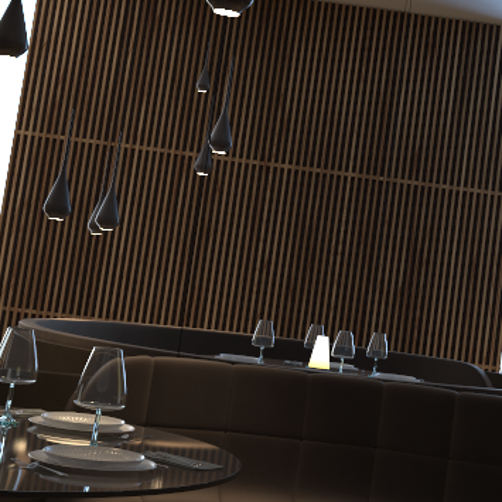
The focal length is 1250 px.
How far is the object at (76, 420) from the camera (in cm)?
403.0
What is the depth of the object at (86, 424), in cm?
402.9
